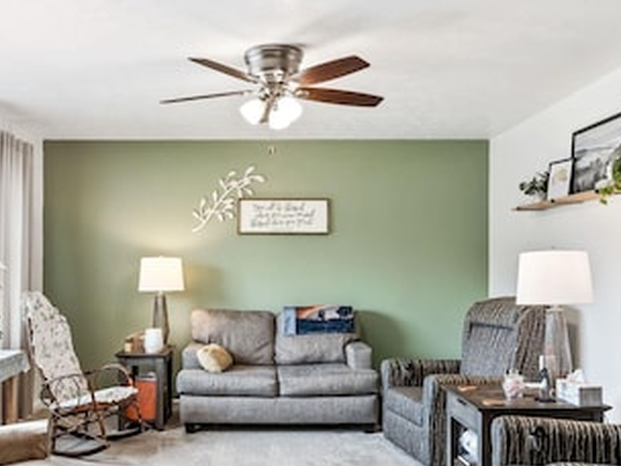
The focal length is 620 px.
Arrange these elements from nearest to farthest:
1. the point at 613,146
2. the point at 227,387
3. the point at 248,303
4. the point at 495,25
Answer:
the point at 495,25 < the point at 613,146 < the point at 227,387 < the point at 248,303

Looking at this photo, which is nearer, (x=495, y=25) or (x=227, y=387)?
(x=495, y=25)

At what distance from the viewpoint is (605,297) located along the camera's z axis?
3.91 metres

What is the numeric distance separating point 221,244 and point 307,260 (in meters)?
0.81

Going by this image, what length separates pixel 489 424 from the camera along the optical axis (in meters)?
3.06

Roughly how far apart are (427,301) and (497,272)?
2.19 ft

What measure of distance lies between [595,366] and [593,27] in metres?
2.07

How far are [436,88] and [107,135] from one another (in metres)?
2.95

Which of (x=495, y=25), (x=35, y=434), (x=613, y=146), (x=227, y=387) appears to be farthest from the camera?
(x=227, y=387)

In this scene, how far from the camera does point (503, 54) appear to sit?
362 cm

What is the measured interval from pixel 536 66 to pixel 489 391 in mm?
1940

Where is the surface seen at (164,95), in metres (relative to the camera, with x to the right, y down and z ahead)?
(-1.00, -0.93, 4.30)

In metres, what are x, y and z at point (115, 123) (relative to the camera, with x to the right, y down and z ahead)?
(-1.60, -0.88, 5.12)

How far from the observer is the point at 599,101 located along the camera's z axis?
13.4ft

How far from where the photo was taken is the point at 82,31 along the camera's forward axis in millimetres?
3189

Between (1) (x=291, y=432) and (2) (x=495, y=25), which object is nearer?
(2) (x=495, y=25)

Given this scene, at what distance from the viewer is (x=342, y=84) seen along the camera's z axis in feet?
13.8

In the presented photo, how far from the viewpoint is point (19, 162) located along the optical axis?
5.06 m

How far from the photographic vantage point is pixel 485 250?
5.85m

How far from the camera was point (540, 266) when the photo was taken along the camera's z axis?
10.9 feet

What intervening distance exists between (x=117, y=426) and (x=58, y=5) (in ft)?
11.0

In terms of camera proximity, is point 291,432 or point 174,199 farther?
point 174,199

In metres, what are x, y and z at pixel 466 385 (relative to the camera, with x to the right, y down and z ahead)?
(0.93, 0.92, 3.71)
